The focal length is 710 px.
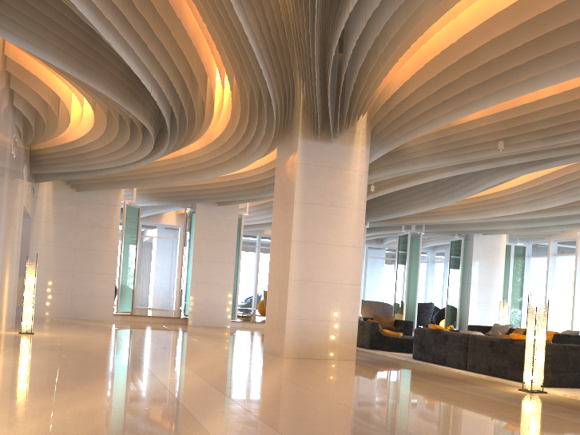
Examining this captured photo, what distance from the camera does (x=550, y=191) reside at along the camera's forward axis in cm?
1587

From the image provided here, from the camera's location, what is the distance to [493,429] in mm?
5495

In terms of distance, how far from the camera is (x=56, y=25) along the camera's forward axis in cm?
835

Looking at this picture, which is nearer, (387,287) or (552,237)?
(552,237)

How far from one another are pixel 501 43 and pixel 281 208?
16.9ft

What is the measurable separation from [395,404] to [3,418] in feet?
11.6

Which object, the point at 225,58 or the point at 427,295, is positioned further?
the point at 427,295

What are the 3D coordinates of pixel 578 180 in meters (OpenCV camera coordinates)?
(5.93, -0.76, 14.59)

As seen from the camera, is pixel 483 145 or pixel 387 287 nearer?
pixel 483 145

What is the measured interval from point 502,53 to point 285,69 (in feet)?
9.45

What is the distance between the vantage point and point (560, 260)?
23008 mm

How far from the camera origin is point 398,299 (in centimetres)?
2330

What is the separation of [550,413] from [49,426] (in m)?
4.67

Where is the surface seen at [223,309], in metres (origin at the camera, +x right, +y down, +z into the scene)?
(-1.95, 2.70, 20.61)

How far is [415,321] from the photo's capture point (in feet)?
74.5

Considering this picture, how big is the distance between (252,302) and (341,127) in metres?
17.8

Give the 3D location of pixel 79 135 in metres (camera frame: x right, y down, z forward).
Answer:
(-4.27, -1.64, 14.79)

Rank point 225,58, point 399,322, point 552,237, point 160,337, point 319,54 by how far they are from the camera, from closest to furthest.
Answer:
1. point 319,54
2. point 225,58
3. point 160,337
4. point 399,322
5. point 552,237

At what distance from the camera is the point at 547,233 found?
76.0ft

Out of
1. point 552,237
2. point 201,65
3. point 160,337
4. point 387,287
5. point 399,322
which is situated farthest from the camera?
point 387,287

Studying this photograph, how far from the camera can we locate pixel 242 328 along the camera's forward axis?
20715 mm

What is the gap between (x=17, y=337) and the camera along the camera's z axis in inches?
466

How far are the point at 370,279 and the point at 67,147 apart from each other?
683 inches
